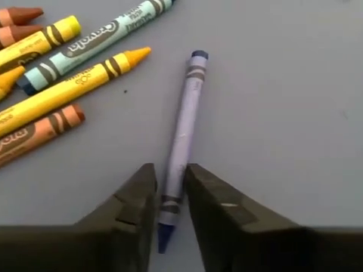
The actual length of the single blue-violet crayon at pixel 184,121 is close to 9.2 cm.
